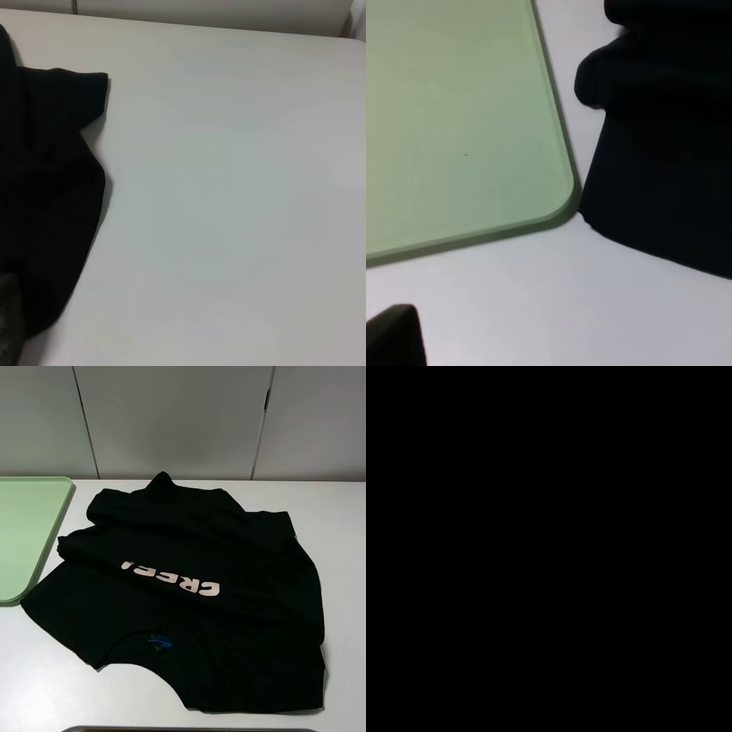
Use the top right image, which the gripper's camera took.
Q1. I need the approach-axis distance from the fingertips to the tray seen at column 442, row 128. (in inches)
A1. 12.8

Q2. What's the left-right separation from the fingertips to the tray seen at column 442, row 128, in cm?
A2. 14.7 left

